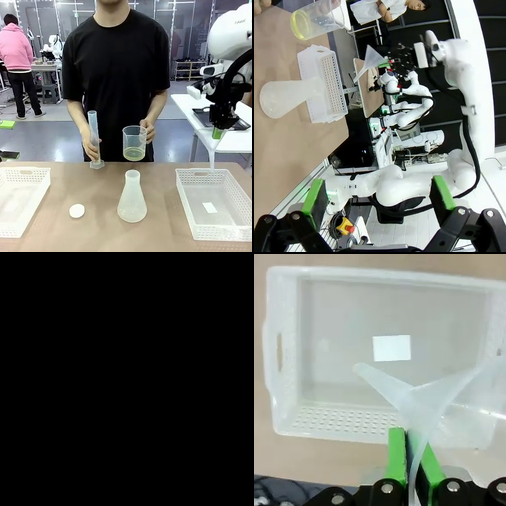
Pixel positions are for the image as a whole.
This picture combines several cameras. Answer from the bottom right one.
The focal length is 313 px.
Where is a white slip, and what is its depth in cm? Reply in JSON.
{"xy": [391, 346], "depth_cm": 42.9}
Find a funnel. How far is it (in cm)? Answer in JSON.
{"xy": [485, 405], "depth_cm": 18.1}
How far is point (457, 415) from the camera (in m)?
0.189
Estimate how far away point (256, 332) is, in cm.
41.9
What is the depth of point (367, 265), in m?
0.394
